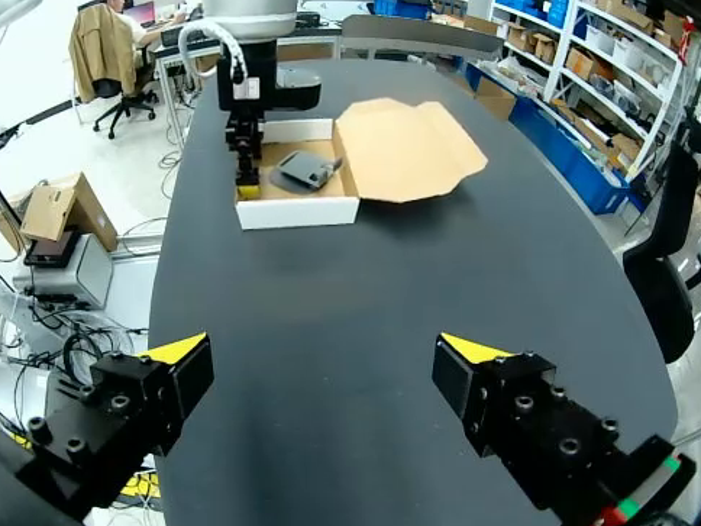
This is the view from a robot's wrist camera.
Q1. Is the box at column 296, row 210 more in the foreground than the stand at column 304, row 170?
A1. Yes

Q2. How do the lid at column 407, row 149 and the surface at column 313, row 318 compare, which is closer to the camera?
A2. The surface at column 313, row 318 is closest.

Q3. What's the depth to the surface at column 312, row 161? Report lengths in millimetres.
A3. I'd say 415 mm.

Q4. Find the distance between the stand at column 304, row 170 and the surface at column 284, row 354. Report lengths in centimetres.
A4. approx 25.1 cm

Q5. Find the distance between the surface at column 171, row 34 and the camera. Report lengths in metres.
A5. That's 0.985 m.

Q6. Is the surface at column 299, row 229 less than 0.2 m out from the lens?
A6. No

